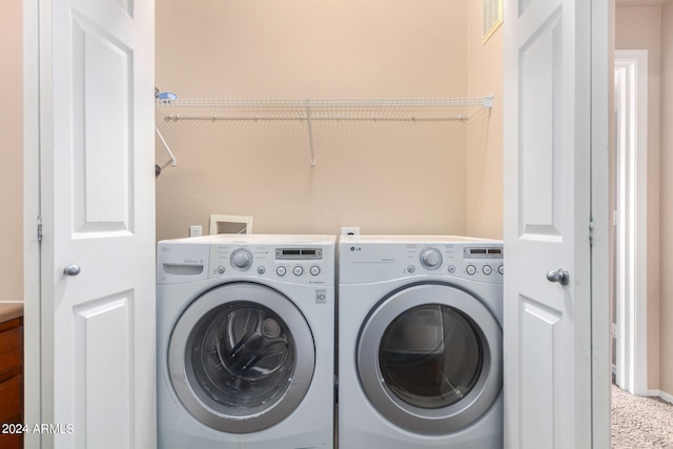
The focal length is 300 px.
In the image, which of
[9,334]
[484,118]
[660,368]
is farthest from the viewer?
[484,118]

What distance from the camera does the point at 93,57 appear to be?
0.88m

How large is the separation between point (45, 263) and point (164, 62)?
5.36 ft

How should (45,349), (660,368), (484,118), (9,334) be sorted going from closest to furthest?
(45,349), (9,334), (660,368), (484,118)

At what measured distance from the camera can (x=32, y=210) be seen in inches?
30.5

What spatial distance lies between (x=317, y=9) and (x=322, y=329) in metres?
1.92

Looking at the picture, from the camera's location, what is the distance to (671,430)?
120cm

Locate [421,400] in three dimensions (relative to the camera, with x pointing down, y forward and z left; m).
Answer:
(0.70, 1.19, -0.34)

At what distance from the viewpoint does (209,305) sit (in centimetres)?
115

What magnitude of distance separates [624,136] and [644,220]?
1.20ft

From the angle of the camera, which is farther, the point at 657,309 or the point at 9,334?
the point at 657,309

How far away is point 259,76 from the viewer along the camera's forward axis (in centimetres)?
190

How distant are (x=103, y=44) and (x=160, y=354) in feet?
3.59

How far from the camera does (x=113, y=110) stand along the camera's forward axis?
0.95m

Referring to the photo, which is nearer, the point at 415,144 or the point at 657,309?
the point at 657,309

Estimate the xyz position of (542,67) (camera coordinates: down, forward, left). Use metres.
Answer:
(-0.48, 0.91, -0.63)

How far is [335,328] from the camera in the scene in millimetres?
1256

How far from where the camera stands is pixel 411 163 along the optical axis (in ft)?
6.29

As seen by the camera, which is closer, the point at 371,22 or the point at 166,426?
the point at 166,426

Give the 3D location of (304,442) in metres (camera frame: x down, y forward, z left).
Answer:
(0.85, 1.16, 0.12)

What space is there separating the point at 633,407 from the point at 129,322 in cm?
193

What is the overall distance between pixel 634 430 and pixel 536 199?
3.30ft

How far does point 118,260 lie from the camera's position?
3.15 ft
